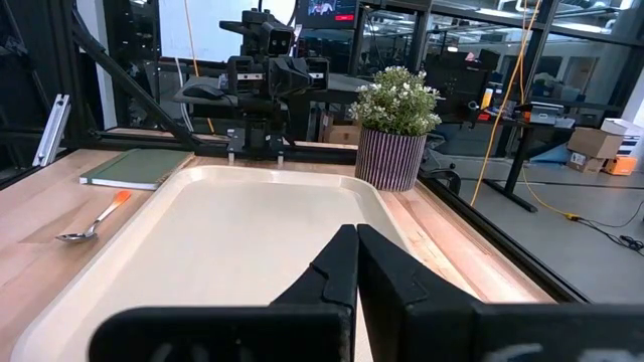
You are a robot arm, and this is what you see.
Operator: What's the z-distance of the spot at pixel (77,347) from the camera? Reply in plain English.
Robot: 0.8 ft.
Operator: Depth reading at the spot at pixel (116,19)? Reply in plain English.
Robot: 9.8 ft from the camera.
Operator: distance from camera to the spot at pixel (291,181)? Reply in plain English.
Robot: Depth: 2.1 ft.
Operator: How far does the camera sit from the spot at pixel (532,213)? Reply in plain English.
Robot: That's 9.4 ft.
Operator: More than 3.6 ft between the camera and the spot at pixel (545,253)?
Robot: yep
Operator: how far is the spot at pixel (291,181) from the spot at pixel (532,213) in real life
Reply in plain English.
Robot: roughly 9.7 ft
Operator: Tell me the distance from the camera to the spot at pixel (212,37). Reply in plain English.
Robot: Close to 8.0 ft.
